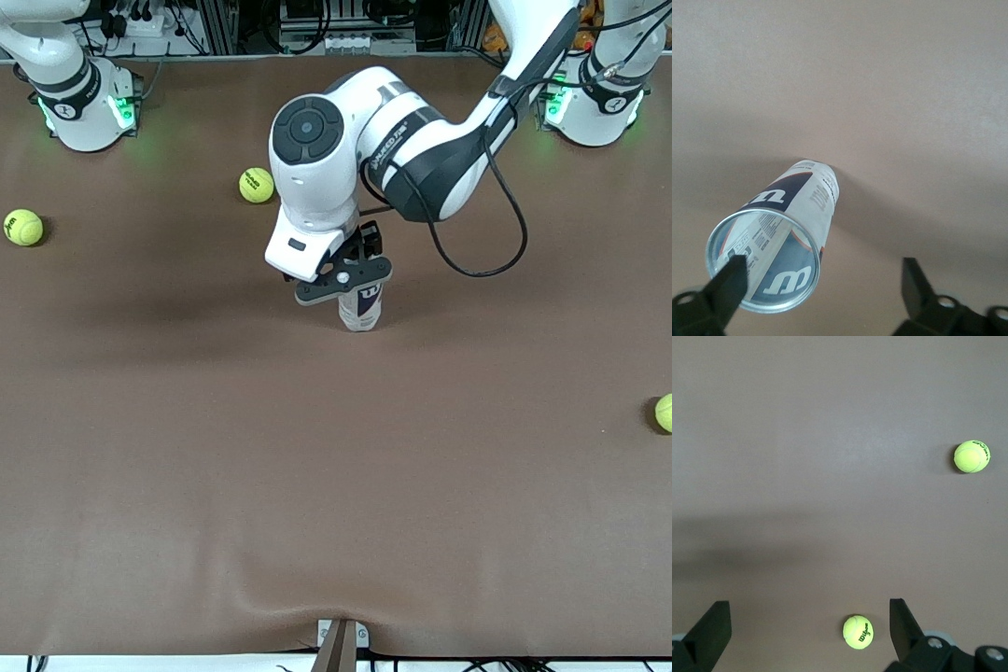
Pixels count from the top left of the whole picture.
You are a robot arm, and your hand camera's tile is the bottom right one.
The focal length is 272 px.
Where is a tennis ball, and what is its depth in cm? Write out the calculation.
Location: (857, 631)
Endpoints: (846, 620), (869, 644)
Size in the image = sqrt((869 - 846)**2 + (644 - 620)**2) = 33 px
Real size ~ 7.0 cm
Depth = focal length * real size / size in the image = 272 * 7.0 / 33 = 57.7 cm
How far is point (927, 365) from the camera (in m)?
0.57
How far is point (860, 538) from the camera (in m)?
0.61
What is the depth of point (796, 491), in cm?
59.9
